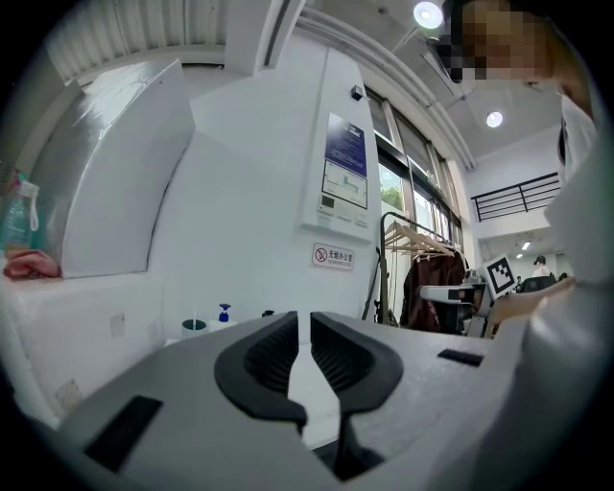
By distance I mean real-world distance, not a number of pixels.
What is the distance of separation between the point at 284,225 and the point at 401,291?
1.363 m

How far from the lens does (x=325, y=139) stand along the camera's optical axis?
756mm

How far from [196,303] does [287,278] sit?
38.8 centimetres

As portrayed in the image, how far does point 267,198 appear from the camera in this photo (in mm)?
622

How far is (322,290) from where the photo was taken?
675 mm

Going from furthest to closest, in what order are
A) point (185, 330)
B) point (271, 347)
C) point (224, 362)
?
point (185, 330) → point (271, 347) → point (224, 362)

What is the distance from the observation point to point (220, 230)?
0.532 m

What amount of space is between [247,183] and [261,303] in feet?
1.719

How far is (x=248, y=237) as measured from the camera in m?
0.575

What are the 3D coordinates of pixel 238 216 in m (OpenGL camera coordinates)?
(-0.277, 0.110, -0.566)

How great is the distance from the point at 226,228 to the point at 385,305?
82.1 centimetres

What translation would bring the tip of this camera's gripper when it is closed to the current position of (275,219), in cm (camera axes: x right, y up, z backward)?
(-13.7, 15.8, -51.8)

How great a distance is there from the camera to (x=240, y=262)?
1.804 ft

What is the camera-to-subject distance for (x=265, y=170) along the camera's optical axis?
2.071 feet

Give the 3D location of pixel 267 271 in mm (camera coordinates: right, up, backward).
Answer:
(-159, -123, -587)

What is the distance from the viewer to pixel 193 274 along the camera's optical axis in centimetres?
47.1

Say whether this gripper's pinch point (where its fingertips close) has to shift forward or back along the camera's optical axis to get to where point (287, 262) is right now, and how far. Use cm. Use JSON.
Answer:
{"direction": "forward", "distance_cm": 51.6}

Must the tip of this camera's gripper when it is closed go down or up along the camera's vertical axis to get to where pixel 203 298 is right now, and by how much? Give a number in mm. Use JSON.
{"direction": "down", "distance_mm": 166}

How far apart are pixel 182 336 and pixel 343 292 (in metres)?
0.706

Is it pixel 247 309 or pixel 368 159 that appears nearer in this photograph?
pixel 247 309

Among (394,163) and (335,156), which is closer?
(335,156)

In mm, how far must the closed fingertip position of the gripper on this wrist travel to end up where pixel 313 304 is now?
589

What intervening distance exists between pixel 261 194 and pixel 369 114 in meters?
1.364

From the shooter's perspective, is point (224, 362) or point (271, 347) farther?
point (271, 347)

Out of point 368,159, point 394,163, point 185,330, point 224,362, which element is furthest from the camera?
point 394,163

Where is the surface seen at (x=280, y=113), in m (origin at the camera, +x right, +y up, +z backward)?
(-0.149, 0.788, -0.702)

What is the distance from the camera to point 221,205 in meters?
0.542
